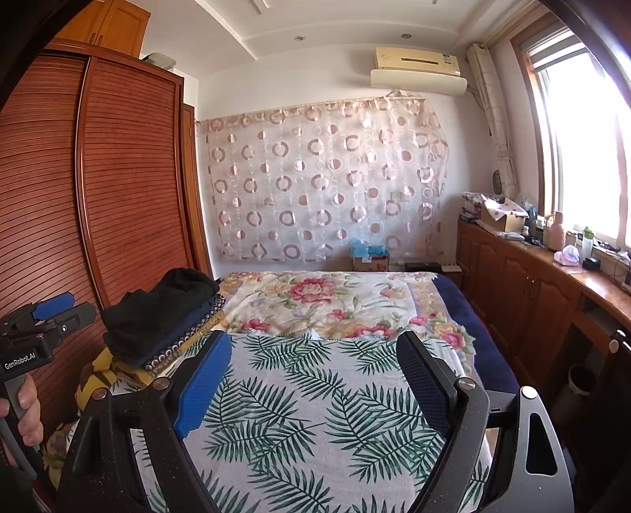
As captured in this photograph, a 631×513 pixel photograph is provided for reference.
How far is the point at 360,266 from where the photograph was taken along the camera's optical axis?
2013 mm

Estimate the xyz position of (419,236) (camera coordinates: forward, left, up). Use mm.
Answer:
(2095, -942, 293)

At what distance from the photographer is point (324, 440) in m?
0.272

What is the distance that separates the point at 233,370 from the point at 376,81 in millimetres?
2254

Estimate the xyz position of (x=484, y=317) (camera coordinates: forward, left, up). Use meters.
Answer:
(1.561, -1.309, -0.380)

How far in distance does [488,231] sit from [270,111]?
2.097 m

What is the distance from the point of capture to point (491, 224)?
1484 mm

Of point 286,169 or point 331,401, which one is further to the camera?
point 286,169

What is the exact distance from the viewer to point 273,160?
204.1 centimetres

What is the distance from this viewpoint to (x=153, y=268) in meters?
1.031

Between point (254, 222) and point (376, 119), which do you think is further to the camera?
point (254, 222)

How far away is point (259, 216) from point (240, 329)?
1448mm

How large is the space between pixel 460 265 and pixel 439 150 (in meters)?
1.068

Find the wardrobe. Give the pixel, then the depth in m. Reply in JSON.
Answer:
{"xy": [118, 177], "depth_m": 0.744}

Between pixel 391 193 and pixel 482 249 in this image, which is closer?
pixel 482 249

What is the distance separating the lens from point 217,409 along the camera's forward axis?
1.051ft

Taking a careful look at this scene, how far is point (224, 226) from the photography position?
2.316m

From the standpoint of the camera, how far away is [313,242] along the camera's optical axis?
225.4cm
